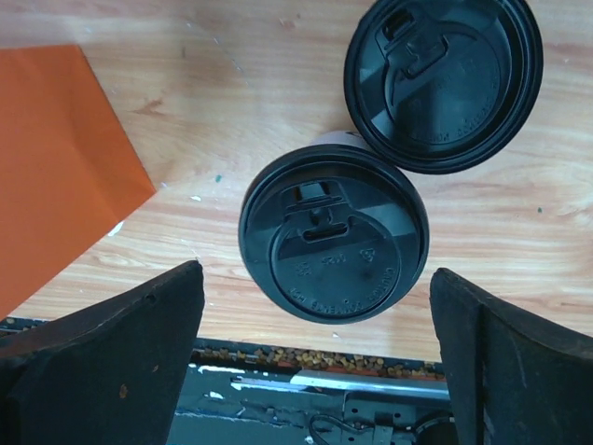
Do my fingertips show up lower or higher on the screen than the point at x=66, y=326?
higher

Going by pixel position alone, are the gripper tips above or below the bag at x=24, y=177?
below

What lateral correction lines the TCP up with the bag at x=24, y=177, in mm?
left 149 millimetres

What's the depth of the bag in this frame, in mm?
~200 millimetres

